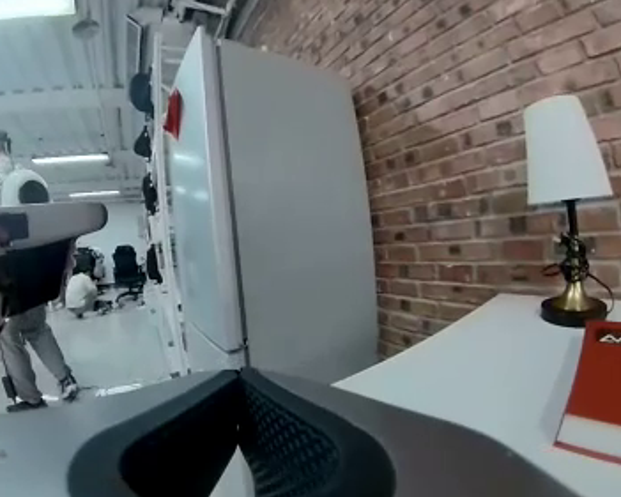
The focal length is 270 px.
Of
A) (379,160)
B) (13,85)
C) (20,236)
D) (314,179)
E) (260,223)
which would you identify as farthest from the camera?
(13,85)

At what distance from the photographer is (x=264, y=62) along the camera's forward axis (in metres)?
0.666

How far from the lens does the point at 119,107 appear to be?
234.0 cm

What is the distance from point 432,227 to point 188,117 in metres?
0.772

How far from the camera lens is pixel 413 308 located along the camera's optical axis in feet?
2.877

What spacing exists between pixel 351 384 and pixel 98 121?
13.243ft

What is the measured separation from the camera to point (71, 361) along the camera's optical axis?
164.3cm

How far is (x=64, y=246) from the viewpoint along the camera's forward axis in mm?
174

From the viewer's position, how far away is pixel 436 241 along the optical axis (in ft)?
2.601

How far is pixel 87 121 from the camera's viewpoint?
8.202 ft

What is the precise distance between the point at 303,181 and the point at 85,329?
3449 mm

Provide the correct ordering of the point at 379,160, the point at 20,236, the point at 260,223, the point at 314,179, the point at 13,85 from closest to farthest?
the point at 20,236 → the point at 260,223 → the point at 314,179 → the point at 379,160 → the point at 13,85

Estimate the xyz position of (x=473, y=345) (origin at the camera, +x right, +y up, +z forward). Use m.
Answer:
(0.259, -0.148, 0.395)

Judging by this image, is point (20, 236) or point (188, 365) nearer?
point (20, 236)

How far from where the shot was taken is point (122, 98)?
7.469 feet

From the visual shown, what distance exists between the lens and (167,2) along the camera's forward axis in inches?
52.84

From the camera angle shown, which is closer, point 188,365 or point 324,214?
point 324,214

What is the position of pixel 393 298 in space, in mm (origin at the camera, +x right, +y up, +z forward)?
(291, -170, 937)

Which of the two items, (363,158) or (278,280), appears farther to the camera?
(363,158)

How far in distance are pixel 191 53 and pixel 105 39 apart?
6.763ft

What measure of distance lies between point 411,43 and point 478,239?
614 mm

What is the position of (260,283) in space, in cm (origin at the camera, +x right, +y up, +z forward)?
(-11.9, -8.7, 64.1)

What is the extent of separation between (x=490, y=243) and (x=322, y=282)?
0.458 m
